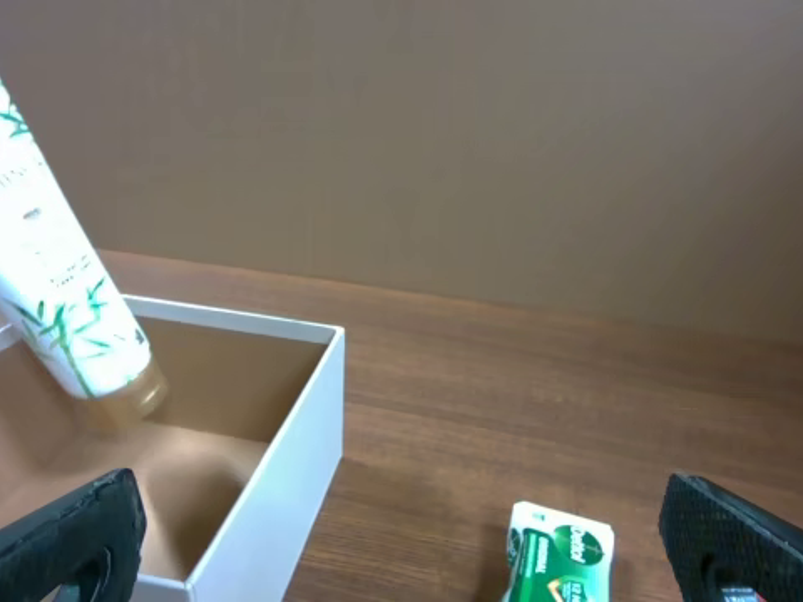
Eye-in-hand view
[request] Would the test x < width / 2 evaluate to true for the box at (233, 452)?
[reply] yes
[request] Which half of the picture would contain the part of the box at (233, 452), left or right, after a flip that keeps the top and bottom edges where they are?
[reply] right
